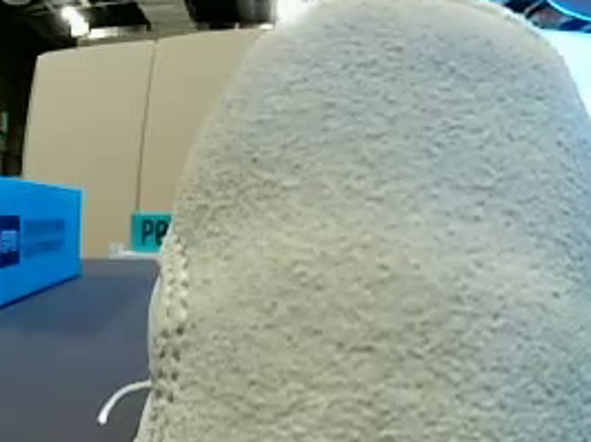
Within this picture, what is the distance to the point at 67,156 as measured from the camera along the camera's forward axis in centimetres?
246.1

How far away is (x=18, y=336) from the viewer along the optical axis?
340 millimetres

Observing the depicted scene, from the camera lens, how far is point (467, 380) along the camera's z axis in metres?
0.044

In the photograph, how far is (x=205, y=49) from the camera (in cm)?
243.4

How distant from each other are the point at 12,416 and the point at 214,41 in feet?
8.230

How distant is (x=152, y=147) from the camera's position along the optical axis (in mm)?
2431

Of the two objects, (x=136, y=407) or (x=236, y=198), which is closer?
(x=236, y=198)

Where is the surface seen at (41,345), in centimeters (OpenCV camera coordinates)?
(-20.2, 8.7, 32.1)

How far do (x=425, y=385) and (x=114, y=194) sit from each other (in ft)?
8.517

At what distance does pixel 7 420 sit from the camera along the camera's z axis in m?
0.188

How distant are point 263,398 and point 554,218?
0.039m

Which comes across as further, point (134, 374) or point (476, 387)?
point (134, 374)

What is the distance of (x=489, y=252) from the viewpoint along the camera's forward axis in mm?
48

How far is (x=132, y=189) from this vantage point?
7.962 feet

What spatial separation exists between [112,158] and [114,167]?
5.4 centimetres

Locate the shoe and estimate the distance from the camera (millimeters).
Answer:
(385,283), 47 millimeters

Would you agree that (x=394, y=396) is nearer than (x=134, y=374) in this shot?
Yes

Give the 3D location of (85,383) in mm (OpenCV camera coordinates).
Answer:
(-129, 92, 252)
